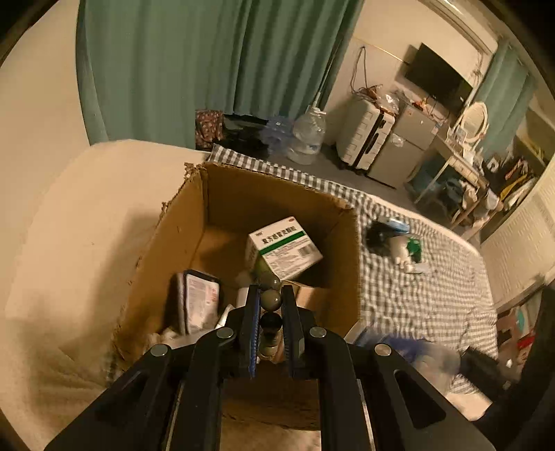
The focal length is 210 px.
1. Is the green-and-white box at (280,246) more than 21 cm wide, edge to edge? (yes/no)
No
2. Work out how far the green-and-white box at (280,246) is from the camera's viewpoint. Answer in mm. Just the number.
280
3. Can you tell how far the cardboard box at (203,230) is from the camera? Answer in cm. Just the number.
34.6
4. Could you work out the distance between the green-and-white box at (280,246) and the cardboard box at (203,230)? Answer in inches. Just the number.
5.6
